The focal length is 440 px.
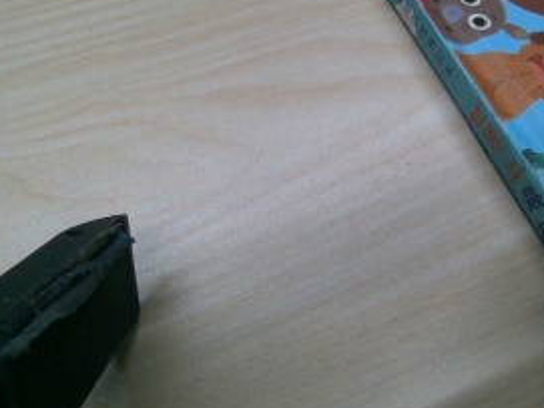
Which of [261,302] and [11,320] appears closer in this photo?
[11,320]

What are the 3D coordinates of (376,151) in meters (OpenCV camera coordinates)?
(0.028, -0.014, 0.114)

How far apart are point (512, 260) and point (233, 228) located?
0.067 meters

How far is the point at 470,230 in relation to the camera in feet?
0.335

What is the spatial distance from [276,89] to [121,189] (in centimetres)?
5.1

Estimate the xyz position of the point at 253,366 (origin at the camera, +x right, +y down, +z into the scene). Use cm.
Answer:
(-0.4, 3.5, 9.3)

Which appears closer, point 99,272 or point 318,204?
point 99,272

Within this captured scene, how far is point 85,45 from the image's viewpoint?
140mm

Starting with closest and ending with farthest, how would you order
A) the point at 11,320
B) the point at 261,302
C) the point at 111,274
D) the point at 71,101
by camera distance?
the point at 11,320, the point at 111,274, the point at 261,302, the point at 71,101

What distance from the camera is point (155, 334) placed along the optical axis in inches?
3.85

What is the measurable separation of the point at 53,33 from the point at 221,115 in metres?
0.065

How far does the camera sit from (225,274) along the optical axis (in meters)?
0.103

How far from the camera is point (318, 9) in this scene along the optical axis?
140mm

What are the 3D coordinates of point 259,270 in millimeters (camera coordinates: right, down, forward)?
(-3, 15, 102)

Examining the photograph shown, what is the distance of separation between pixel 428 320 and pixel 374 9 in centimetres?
9.9

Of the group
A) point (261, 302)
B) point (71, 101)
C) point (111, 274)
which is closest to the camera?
point (111, 274)

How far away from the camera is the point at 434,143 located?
0.373 feet

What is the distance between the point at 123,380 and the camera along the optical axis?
0.308 feet

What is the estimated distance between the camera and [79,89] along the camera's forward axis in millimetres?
132

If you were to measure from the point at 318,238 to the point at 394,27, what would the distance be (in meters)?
0.075

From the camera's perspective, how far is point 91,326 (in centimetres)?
7.2
